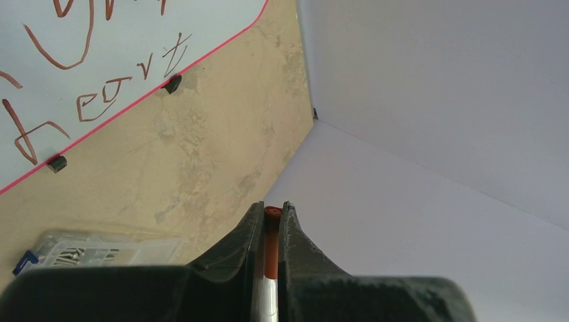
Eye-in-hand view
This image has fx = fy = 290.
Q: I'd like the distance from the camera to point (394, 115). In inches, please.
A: Looks like 28.3 in.
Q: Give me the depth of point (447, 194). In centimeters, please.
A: Around 80.6 cm.
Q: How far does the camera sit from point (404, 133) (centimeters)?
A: 75.8 cm, roughly.
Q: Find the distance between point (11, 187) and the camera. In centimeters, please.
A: The camera is 28.1 cm from point (11, 187).
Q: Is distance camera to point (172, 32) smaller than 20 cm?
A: No.
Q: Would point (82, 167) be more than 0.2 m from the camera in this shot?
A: Yes.
